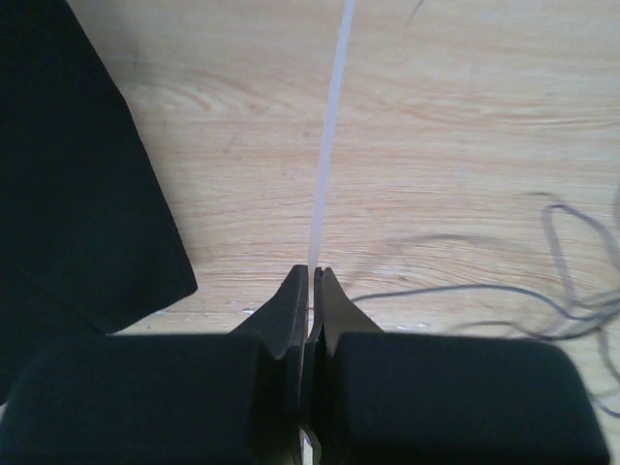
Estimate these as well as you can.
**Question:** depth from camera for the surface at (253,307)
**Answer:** 27.3cm.

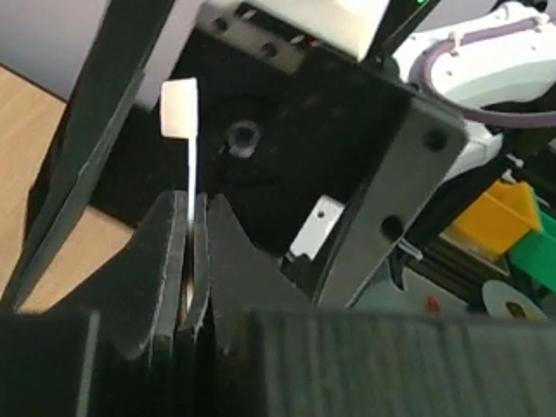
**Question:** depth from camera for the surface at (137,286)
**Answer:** 9.0cm.

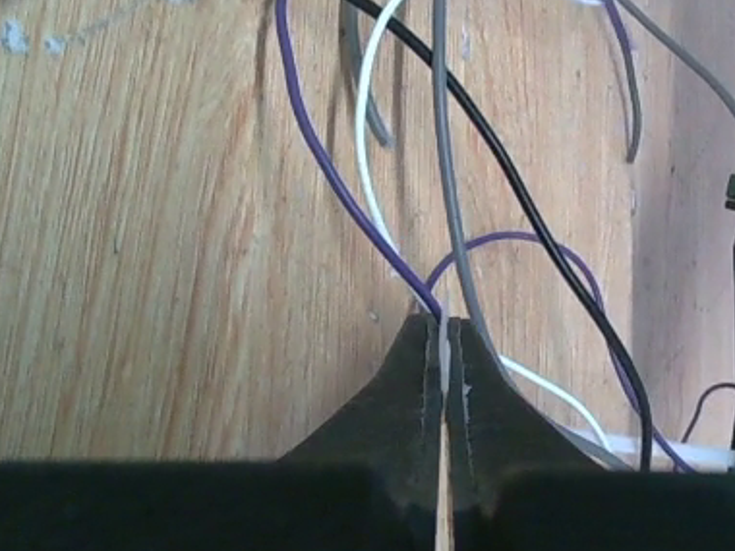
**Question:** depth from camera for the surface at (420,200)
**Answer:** 17.9cm.

